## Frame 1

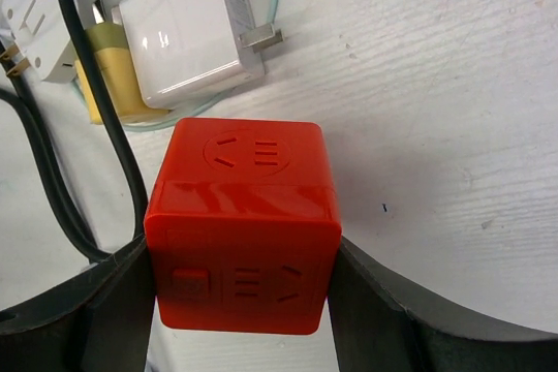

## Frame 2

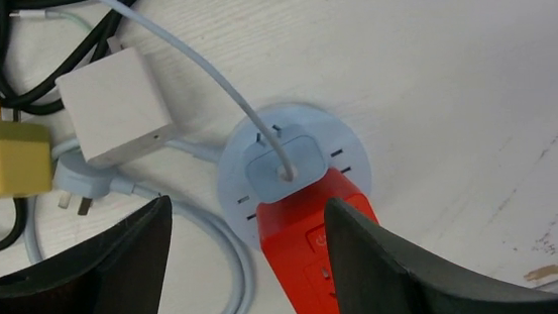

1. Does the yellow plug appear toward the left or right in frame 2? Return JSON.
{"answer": "left"}
